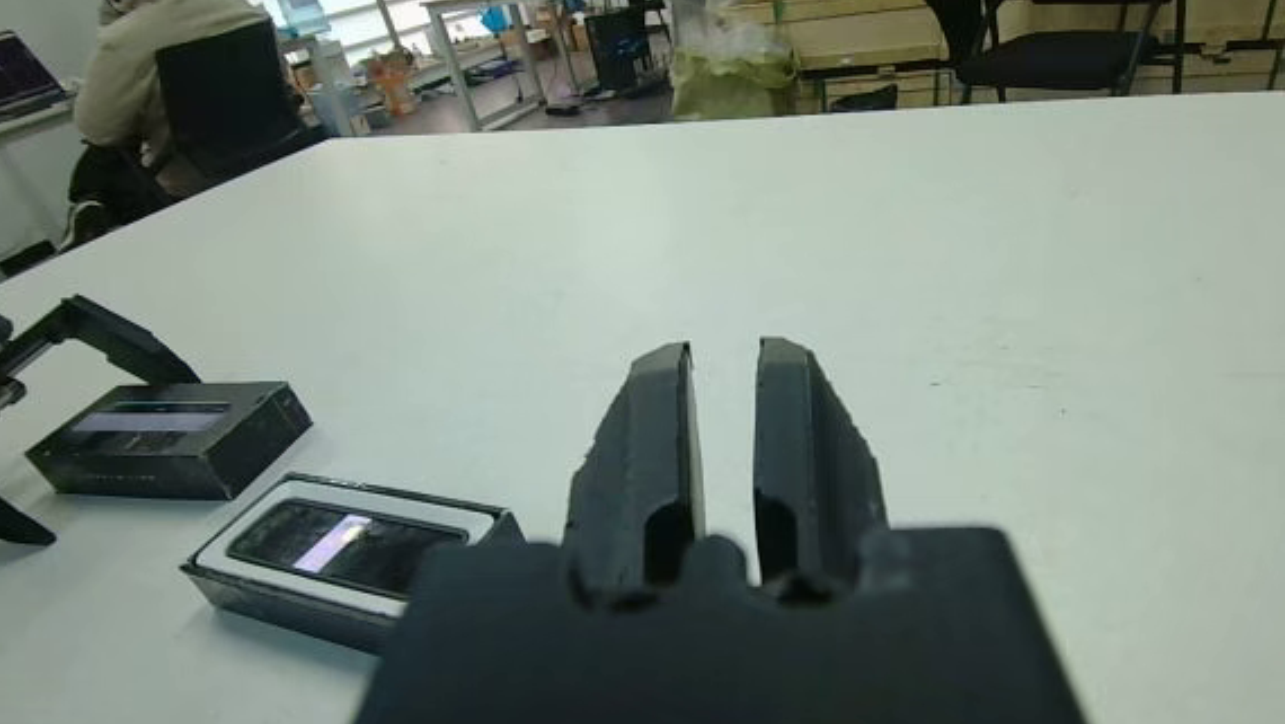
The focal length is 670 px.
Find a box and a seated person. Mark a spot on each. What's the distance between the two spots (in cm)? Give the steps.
Box: pixel (260, 585), depth ≈ 21.3 cm
Seated person: pixel (147, 32), depth ≈ 163.9 cm
Gap across the image ≈ 162.9 cm
Depth gap = 163.9 − 21.3 = 142.6 cm
Total distance = √(gap across the image² + depth gap²) = √(162.9² + 142.6²) = 216.5 cm
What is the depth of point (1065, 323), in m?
0.301
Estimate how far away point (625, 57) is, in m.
3.901
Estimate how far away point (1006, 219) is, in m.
0.401
